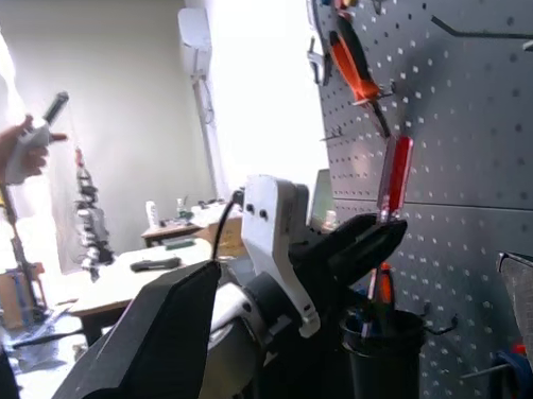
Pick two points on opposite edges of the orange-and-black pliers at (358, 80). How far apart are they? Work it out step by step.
Physical size: about 12.1 cm
Edge pixels: (336, 26), (382, 136)
Apparent size = sqrt((382 - 336)^2 + (136 - 26)^2) = 119 px
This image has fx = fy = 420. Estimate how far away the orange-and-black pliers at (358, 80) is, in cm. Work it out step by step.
Distance from the camera = focal length * physical size / apparent size = 420 * 12.1 / 119 = 42.7 cm
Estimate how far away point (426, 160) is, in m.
0.401
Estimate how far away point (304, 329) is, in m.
0.276
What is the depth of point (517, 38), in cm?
26.7
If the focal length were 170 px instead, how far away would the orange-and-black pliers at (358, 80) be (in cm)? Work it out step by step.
Distance from the camera = focal length * physical size / apparent size = 170 * 12.1 / 119 = 17.3 cm
